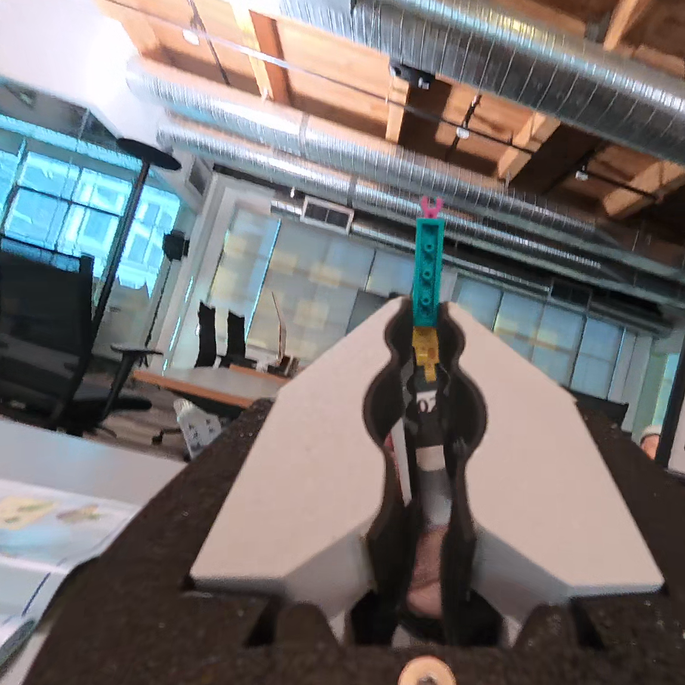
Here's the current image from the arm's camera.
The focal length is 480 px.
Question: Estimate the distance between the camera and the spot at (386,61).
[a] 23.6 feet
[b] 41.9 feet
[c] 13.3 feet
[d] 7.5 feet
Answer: [c]

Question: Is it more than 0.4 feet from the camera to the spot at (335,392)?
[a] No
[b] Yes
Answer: [a]

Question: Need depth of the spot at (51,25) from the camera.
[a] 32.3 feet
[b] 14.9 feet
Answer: [b]

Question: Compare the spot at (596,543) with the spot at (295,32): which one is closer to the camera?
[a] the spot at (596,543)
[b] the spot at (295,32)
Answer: [a]

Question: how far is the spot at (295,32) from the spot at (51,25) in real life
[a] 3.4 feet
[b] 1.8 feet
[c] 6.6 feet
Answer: [c]

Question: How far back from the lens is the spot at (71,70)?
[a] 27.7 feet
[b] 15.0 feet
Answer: [b]

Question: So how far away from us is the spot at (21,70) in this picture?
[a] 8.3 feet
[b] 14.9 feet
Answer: [b]

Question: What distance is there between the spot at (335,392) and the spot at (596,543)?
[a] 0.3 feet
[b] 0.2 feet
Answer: [b]

